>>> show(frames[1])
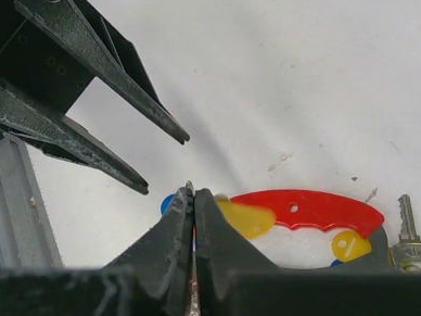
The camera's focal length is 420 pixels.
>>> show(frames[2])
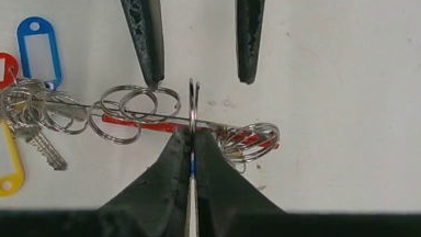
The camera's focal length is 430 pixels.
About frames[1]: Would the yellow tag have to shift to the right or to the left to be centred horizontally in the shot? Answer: left
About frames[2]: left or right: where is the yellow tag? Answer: left
